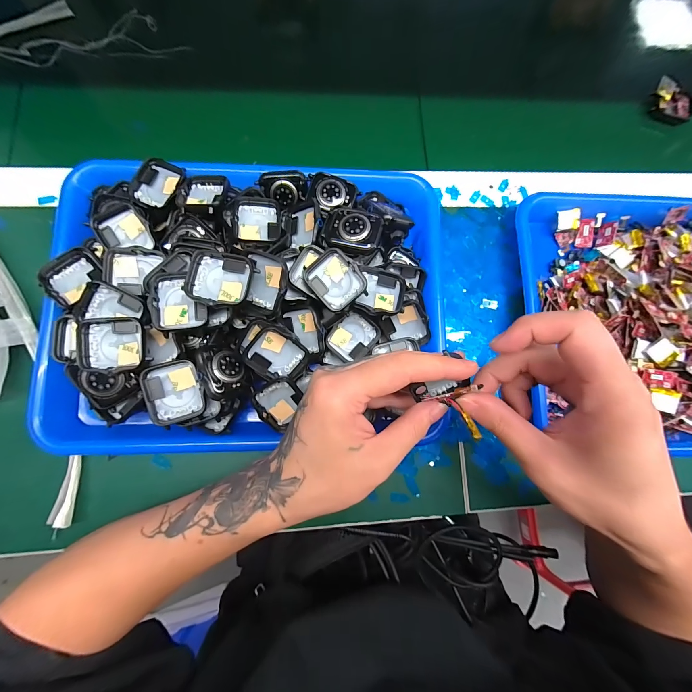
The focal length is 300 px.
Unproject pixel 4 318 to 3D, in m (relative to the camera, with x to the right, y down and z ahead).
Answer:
(-0.286, -0.023, 0.247)

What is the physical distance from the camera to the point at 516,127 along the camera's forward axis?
1209mm

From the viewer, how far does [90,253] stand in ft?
0.783

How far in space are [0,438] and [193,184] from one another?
0.278 meters

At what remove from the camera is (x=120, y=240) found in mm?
240

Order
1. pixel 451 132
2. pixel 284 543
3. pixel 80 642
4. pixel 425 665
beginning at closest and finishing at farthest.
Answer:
pixel 80 642, pixel 425 665, pixel 284 543, pixel 451 132

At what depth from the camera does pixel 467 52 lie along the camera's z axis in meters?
1.130

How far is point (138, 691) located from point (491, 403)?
0.310 metres

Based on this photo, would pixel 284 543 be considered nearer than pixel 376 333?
No

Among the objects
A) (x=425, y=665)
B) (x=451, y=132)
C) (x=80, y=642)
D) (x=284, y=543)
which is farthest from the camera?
(x=451, y=132)

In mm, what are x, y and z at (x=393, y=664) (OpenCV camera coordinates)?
(42, 278, 259)

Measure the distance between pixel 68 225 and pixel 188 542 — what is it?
0.272 meters

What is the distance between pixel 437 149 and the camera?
134.1 centimetres

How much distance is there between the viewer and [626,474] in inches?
5.48

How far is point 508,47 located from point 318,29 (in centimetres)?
77.0

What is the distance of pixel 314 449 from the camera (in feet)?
0.526

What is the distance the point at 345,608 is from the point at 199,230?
1.274ft

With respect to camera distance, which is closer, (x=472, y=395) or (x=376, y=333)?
(x=472, y=395)

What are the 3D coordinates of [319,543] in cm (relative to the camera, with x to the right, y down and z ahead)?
(-3.0, 22.6, 33.9)

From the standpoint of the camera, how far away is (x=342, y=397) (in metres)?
0.153

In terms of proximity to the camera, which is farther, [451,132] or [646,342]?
[451,132]

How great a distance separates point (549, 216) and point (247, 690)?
0.475 meters

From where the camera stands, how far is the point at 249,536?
0.175m
